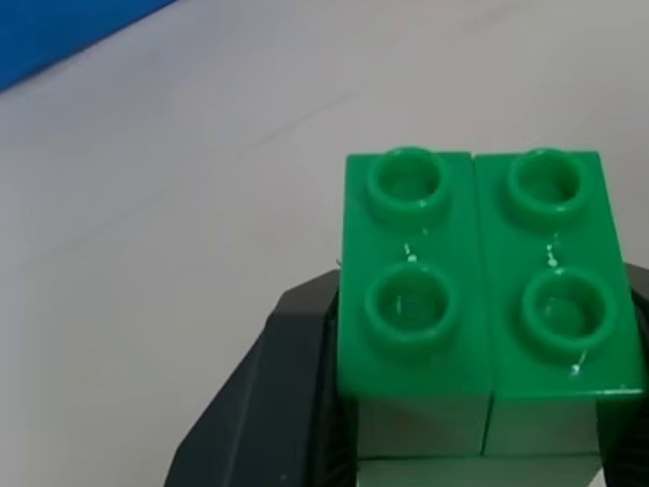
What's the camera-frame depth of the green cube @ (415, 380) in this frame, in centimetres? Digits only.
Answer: 6.9
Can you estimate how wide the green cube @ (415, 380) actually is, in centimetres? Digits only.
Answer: 1.6
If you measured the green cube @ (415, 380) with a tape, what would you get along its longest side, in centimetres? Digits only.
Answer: 3.6
